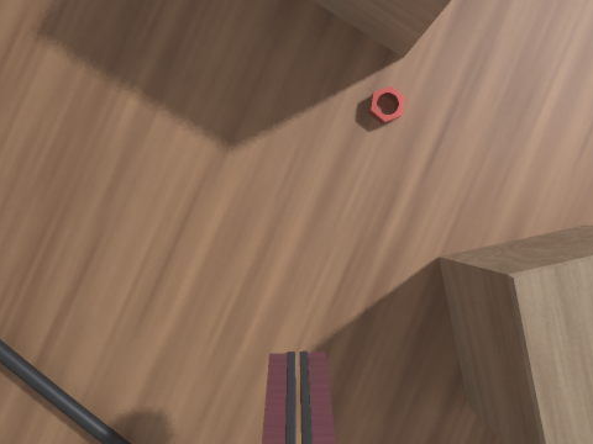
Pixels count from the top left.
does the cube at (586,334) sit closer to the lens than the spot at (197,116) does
Yes
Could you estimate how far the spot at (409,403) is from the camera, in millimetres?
Approx. 161 millimetres
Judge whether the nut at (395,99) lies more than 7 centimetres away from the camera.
Yes
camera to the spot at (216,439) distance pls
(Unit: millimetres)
Approx. 158 millimetres
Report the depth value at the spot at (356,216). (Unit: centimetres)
Approx. 16 centimetres
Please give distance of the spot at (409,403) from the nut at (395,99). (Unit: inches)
Approx. 4 inches
